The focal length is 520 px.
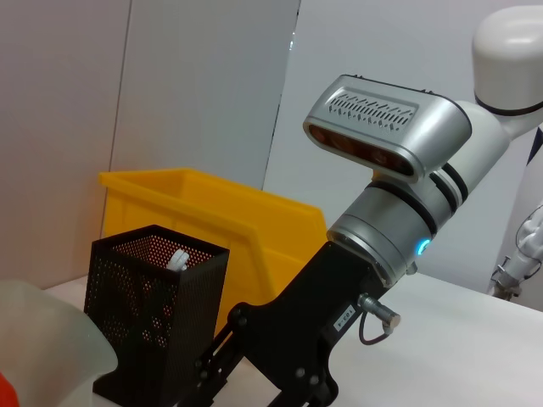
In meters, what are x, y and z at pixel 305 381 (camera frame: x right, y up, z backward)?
(0.021, -0.092, -0.273)

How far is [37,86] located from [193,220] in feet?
0.565

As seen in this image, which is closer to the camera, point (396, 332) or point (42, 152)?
point (42, 152)

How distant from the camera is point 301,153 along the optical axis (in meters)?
0.881

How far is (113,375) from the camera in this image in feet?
1.187

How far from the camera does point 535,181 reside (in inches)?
84.73

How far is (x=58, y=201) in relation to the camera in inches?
19.47

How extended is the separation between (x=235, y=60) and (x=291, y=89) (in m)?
0.179

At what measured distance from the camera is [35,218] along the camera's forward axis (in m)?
0.476

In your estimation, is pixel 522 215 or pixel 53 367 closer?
pixel 53 367

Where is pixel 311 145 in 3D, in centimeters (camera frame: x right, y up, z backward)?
(7.8, 10.2, -87.1)

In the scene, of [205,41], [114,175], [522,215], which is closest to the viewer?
[114,175]

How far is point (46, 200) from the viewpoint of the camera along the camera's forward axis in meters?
0.481

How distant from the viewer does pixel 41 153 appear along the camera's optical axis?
46.3 cm

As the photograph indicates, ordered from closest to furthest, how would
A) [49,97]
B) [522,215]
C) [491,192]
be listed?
[49,97], [491,192], [522,215]

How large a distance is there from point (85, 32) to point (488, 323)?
1.872 ft

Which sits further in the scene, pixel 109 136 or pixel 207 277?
pixel 109 136

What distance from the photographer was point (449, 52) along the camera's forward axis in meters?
0.777

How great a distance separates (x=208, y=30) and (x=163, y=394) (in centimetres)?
44.7

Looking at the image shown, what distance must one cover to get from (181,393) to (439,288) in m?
0.486

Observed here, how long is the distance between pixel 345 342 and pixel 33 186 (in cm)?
33.4

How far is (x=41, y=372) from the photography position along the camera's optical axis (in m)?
0.346

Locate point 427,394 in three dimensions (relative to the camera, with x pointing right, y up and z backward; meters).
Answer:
(0.143, -0.168, -0.461)
